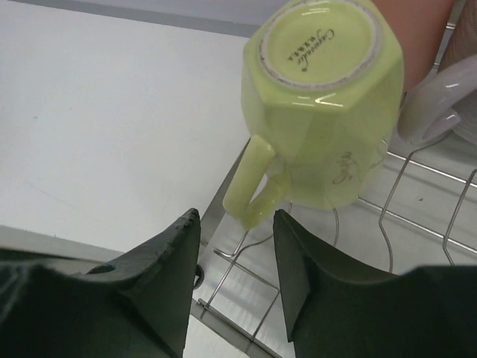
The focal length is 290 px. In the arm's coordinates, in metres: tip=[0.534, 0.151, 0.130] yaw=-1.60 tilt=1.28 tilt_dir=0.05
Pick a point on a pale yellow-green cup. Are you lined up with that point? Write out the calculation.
Pale yellow-green cup: pixel (328, 98)
Where the gripper would land if it went straight down: (245, 224)
Gap right in the image ≈ 0.047 m
Gap up in the image ≈ 0.028 m
Image right, in the arm's axes = (cos(yaw), sin(yaw)) = (cos(-1.60), sin(-1.60)) = (-0.029, -1.000)
Image up, in the arm's axes = (-sin(yaw), cos(yaw)) = (1.000, -0.029)
Move = gap right * image right + gap up * image up = 0.047 * (-0.029, -1.000) + 0.028 * (1.000, -0.029) = (0.027, -0.048) m
New position = tip + move = (0.534, 0.151) + (0.027, -0.048) = (0.561, 0.103) m
Length of the move = sqrt(0.027^2 + (-0.048)^2) = 0.055 m
Lined up (within 0.02 m)? 0.055 >= 0.02, so no
